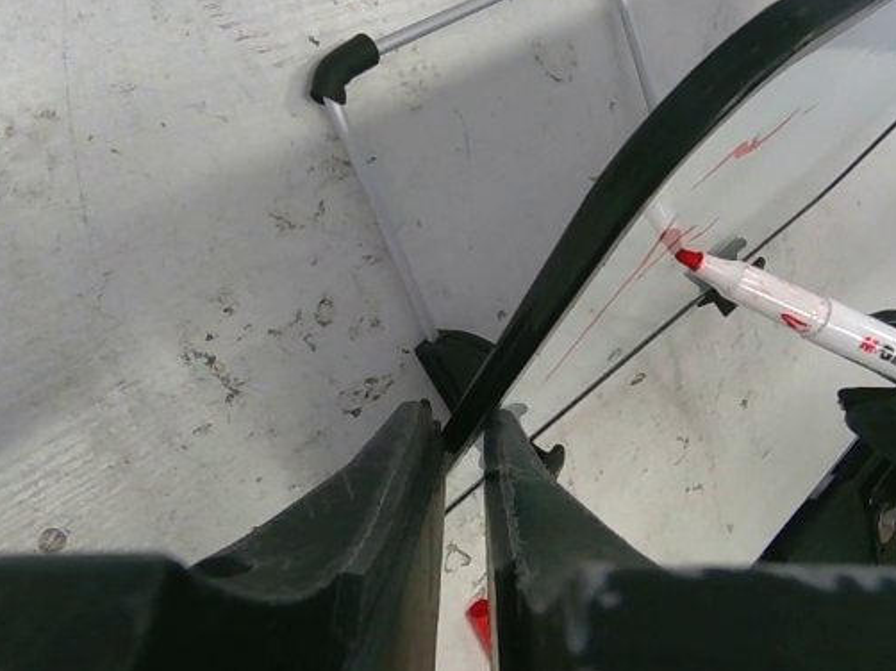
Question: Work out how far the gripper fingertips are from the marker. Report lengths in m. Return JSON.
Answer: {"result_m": 0.09}

